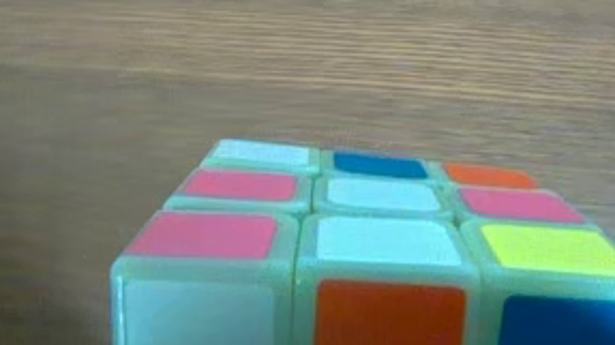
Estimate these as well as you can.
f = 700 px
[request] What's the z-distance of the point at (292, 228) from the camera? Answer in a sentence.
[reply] I'd say 8.6 cm.
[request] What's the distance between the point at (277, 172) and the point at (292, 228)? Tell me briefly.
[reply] About 2.4 cm.
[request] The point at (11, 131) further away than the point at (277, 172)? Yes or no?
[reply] yes
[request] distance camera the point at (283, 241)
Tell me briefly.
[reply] 8.2 cm, roughly.
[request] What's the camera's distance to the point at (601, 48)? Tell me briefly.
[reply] Maybe 30.7 cm.
